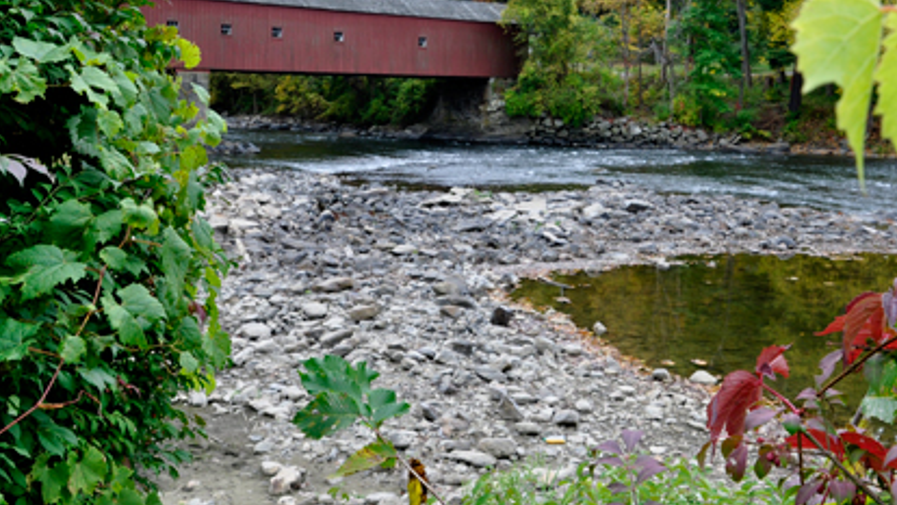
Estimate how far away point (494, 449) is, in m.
3.87
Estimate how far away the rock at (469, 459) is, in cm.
369.1
